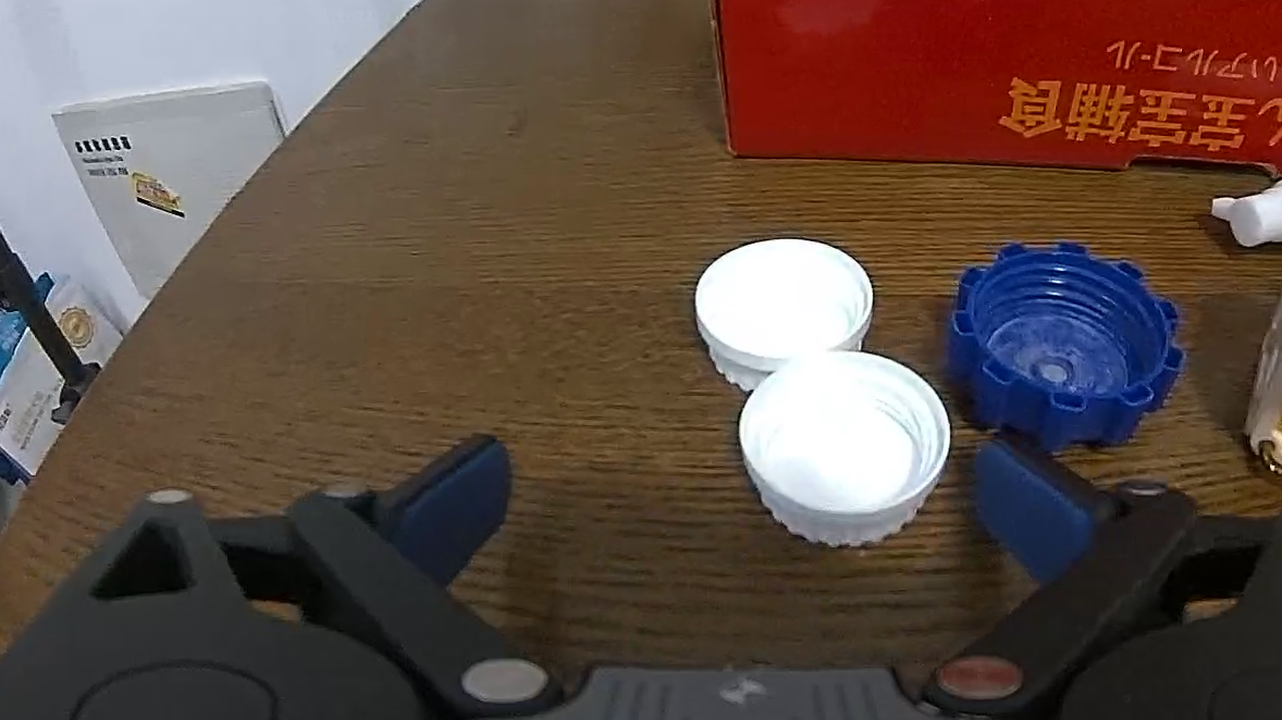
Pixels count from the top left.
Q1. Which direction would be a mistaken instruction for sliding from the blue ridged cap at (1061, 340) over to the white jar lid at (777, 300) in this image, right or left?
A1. right

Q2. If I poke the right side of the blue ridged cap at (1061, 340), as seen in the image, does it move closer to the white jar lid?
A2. yes

